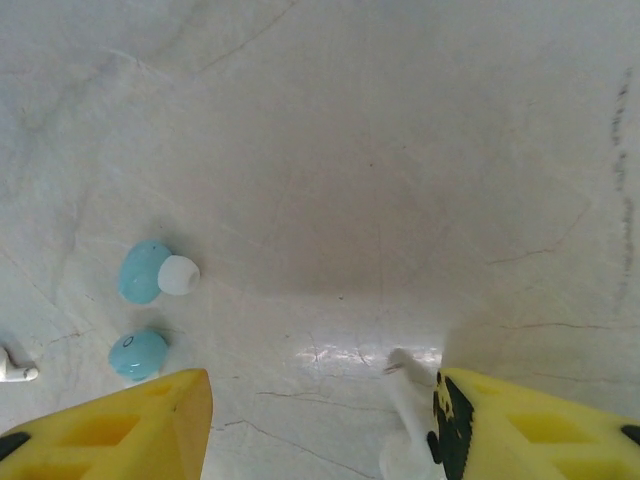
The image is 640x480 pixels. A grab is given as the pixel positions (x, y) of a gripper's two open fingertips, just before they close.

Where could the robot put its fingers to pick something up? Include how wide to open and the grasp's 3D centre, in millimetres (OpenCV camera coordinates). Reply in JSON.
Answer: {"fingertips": [[124, 299], [174, 391]], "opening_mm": 38, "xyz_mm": [-59, 37, 139]}

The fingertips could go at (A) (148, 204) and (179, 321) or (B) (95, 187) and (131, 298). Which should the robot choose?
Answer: A

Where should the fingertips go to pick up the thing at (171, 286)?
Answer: [[155, 202], [180, 324]]

